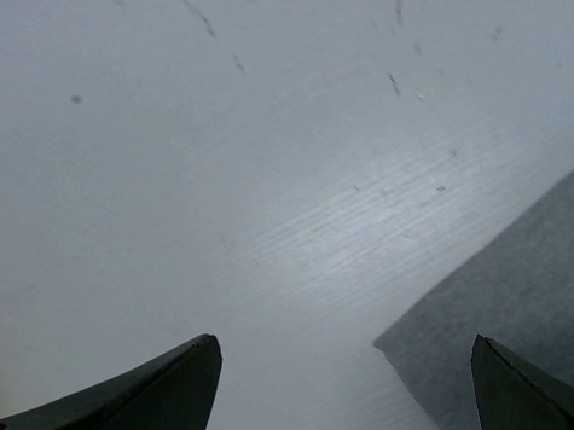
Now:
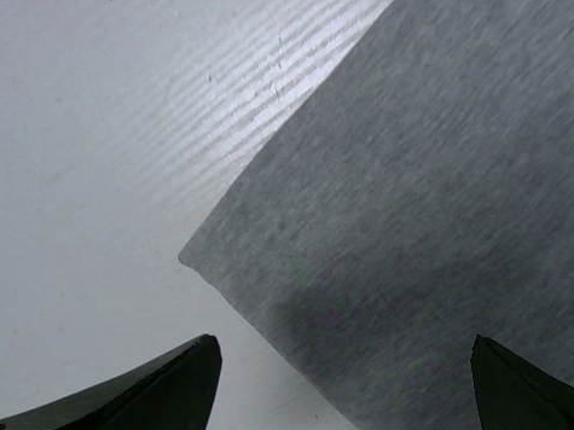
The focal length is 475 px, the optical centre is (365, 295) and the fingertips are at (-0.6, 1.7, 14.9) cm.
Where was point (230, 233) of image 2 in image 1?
[412, 330]
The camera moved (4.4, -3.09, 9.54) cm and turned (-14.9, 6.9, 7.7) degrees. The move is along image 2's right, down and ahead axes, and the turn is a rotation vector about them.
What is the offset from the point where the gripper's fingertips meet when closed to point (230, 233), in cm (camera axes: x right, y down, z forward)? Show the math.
Same point in image 1: (412, 330)
Lens distortion: small
Without the rotation = (412, 330) rotated by (14.9, -6.9, -7.7) degrees = (351, 203)
Disparity in x = 351 − 230 = 121 px
Pixels from centre = 351 − 365 = -14 px
Depth = (focal length × move right − pixels from centre × move ahead) ÷ disparity = (475 × 4.4 − (-14) × 9.54) ÷ 121 = (2090 − (-133.56)) ÷ 121 = 2223.56 ÷ 121 = 18.4 cm
Right of the camera = (x − centre x) × depth ÷ focal length = (230 − 365) × 18.4 ÷ 475 = -5.2 cm
Down from the camera = (y − centre y) × depth ÷ focal length = (233 − 295) × 18.4 ÷ 475 = -2.4 cm
From the fingertips = (right, down, depth) − fingertips = (-5.2, -2.4, 18.4) − (-0.6, 1.7, 14.9) = (-4.6, -4.1, 3.5) cm
Would closing now pinch that exact spot? no
